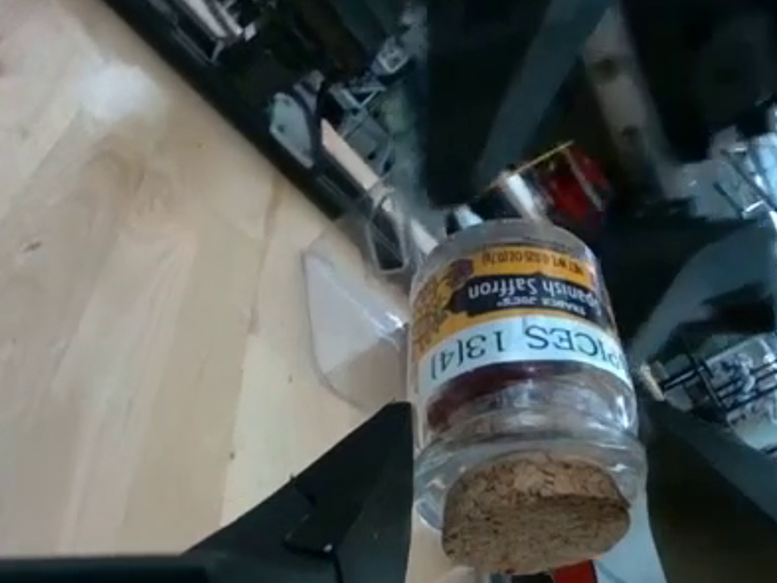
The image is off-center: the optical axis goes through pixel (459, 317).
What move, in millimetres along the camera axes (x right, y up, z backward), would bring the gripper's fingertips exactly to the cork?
(0, -11, 16)
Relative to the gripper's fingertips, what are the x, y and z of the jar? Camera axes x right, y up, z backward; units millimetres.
(-1, 4, 16)
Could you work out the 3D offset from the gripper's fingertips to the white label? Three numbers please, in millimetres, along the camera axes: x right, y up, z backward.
(0, 16, 8)
